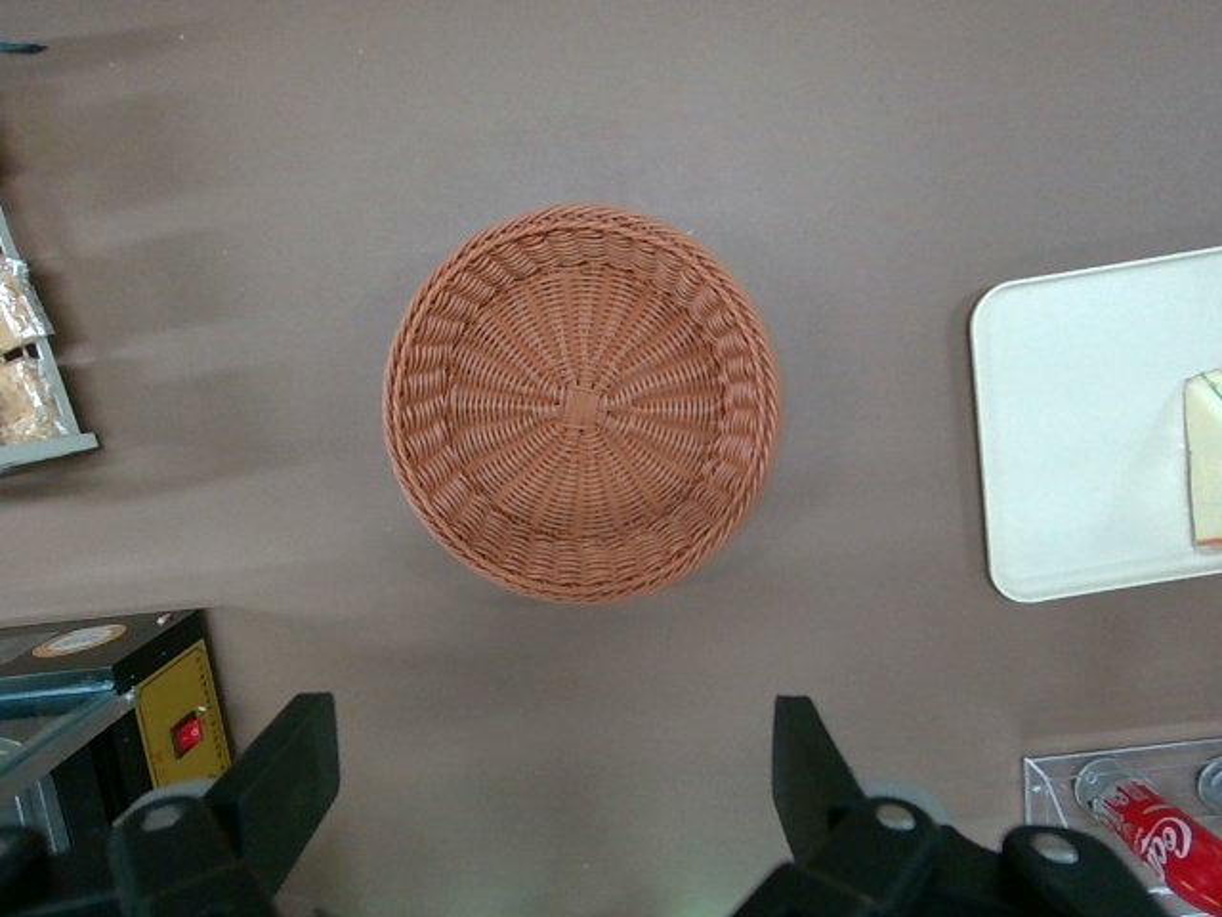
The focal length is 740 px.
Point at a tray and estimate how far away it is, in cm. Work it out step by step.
Location: (1072, 440)
Opposite edges: (1093, 268), (1118, 586)
Span in the image = √((1118 - 1093)² + (586 - 268)²) = 319 px
Actual span ≈ 26.5 cm
Depth = focal length × actual span / span in the image = 740 × 26.5 / 319 = 61.5 cm
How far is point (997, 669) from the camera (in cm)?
63.8
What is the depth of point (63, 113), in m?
0.564
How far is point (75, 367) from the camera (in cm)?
59.8
